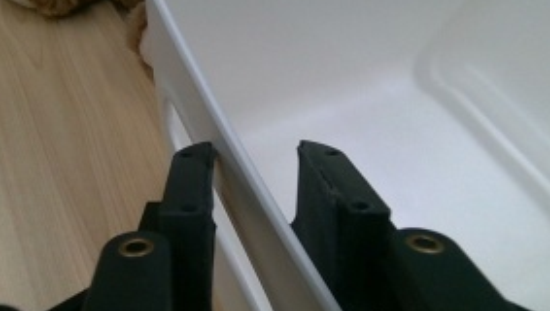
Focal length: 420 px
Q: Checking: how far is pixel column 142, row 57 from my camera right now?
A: That's 27.9 cm.
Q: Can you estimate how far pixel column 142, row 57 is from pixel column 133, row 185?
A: 9.7 cm
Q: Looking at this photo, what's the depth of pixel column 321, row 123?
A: It's roughly 26.7 cm from the lens.
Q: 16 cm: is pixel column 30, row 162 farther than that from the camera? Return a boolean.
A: true
